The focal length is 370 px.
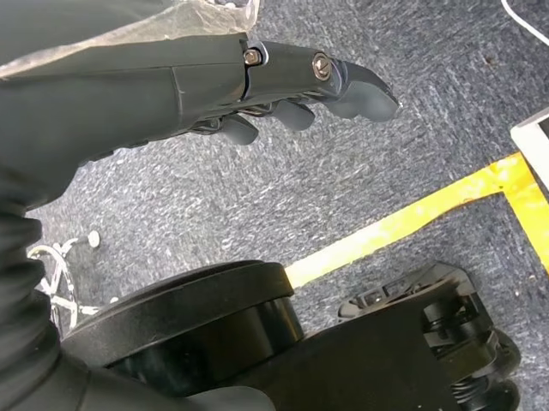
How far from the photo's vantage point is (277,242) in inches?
29.58

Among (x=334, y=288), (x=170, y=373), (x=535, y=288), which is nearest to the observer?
(x=170, y=373)

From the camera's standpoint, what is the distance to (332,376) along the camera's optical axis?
147 mm

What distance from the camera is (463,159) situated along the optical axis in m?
0.563

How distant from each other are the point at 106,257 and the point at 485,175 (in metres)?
0.957

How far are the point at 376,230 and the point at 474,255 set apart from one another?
6.25 inches

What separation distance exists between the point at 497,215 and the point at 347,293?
27.9cm

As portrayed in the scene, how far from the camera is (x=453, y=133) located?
572 millimetres

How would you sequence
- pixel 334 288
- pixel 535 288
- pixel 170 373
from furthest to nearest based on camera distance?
pixel 334 288, pixel 535 288, pixel 170 373

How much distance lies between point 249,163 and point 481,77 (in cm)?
45.5

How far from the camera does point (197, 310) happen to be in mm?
138

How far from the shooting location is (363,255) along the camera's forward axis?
0.652 metres

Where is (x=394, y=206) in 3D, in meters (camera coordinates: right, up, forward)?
(0.203, -0.002, 0.622)

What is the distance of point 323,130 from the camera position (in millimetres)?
697

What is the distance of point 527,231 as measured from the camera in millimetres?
516

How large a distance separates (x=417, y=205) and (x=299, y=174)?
0.758 feet

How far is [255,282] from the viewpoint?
0.154 m

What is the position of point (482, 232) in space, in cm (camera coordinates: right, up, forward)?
(31.6, -4.1, 54.8)

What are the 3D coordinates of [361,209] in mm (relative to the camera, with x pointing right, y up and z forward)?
(155, -7, 654)

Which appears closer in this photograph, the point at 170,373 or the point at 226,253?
the point at 170,373

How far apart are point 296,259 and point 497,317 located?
1.151 ft

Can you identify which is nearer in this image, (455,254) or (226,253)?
(455,254)

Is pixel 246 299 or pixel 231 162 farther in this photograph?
pixel 231 162
